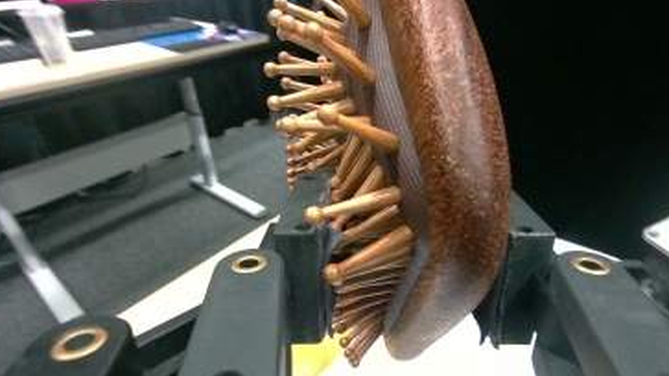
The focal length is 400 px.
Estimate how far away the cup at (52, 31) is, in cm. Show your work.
Physical size: about 7.8 cm
Edges: (33, 41), (63, 27)
Size in the image = sqrt((63 - 33)^2 + (41 - 27)^2) = 33 px
Distance = focal length * physical size / size in the image = 400 * 7.8 / 33 = 94.5 cm
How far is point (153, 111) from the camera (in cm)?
192.0
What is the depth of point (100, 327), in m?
0.06
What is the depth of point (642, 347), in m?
0.06
